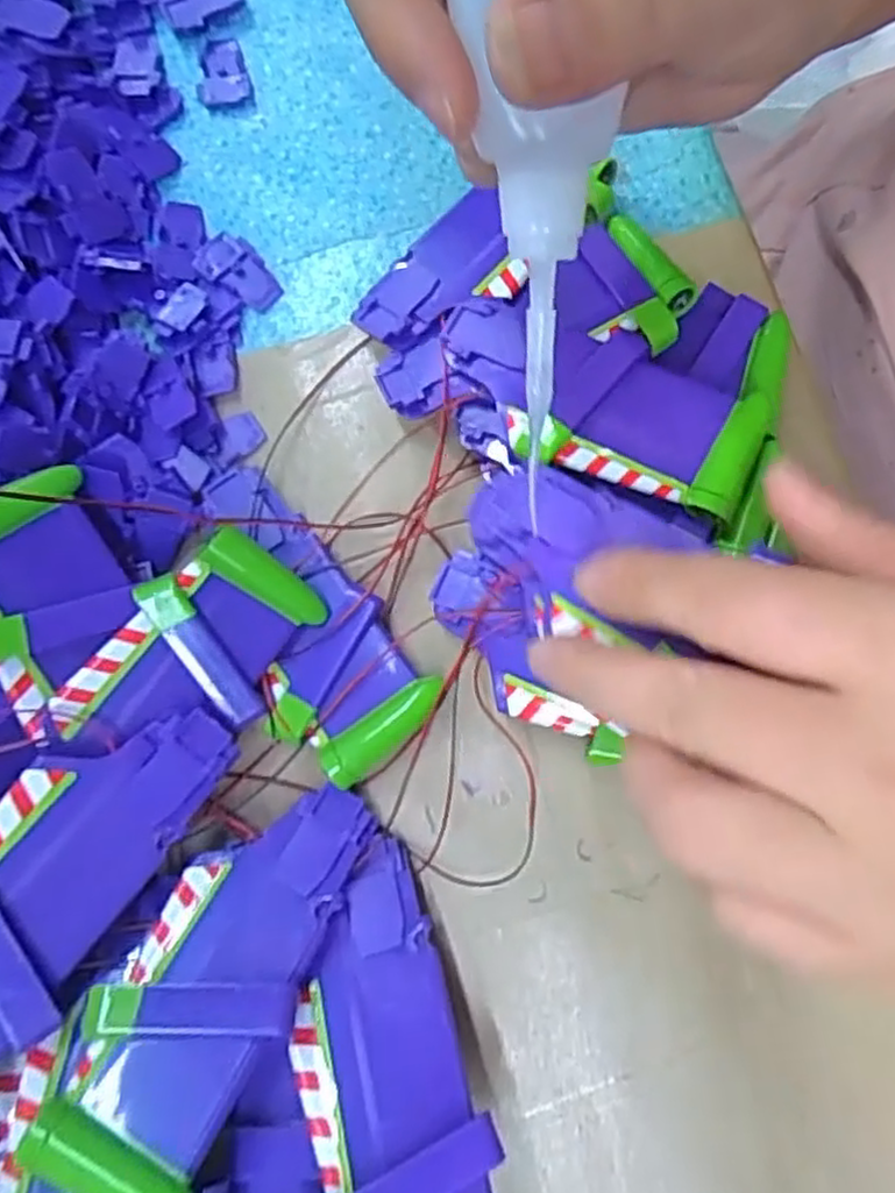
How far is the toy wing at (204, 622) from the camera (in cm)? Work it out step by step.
Endpoints: (231, 526), (67, 741)
Actual size ~ 7.0 cm
Size in pixels = sqrt((231 - 67)**2 + (741 - 526)**2) = 270 px
Focal length ~ 830 px
Depth = focal length * actual size / size in pixels = 830 * 7.0 / 270 = 21.5 cm
